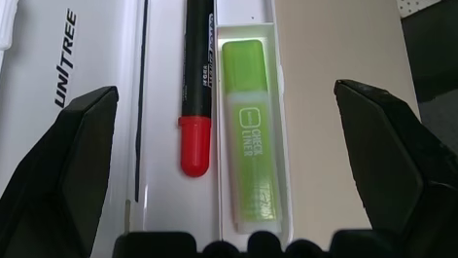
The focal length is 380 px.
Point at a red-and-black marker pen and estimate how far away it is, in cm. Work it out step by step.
Location: (193, 121)
Edges: (183, 78), (211, 79)
Span in the image = √((211 - 183)² + (79 - 78)²) = 28 px
Physical span ≈ 1.7 cm
Depth = focal length · physical span / span in the image = 380 · 1.7 / 28 = 23.1 cm
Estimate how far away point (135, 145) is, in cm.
23.3
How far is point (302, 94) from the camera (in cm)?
24.1
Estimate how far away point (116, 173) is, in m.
0.22
